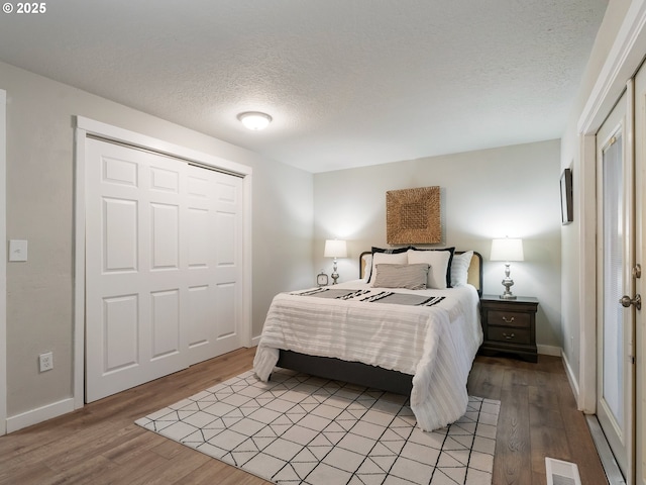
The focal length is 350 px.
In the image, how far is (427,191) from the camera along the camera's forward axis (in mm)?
4543

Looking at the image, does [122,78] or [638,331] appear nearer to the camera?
[638,331]

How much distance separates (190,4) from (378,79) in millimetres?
1307

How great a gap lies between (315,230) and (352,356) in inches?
120

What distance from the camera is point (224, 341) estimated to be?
13.0 feet

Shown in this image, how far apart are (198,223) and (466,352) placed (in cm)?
286

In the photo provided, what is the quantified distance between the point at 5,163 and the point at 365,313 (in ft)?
8.72

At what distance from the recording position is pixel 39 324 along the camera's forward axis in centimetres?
243

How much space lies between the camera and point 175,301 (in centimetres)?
341

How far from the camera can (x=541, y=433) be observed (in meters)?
2.16

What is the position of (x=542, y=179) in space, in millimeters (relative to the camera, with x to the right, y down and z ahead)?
(2496, -717, 3939)

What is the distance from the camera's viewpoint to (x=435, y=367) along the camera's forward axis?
2.29 m

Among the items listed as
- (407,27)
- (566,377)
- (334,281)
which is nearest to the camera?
(407,27)

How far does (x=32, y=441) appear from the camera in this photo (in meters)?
2.15

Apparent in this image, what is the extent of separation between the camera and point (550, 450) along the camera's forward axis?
6.51 feet

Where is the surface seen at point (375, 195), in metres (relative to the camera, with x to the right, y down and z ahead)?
(0.76, -0.68, 5.00)

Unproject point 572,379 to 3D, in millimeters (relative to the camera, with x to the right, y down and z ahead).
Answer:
(2083, 1140, 2889)

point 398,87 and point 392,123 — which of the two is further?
point 392,123

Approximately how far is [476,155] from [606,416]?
3091 mm

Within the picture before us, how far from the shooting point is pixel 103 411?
2.54 metres

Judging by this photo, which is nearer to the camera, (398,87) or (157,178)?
(398,87)

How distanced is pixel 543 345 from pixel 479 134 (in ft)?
8.01

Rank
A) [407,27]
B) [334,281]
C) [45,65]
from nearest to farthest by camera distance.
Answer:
[407,27], [45,65], [334,281]
